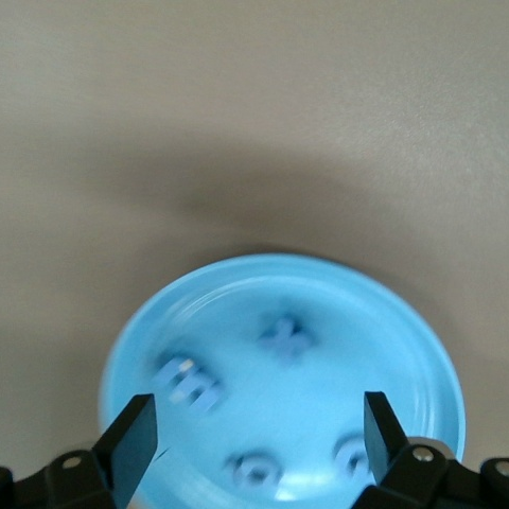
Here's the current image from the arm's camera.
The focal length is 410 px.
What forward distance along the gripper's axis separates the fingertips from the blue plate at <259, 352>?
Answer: 7.4 centimeters
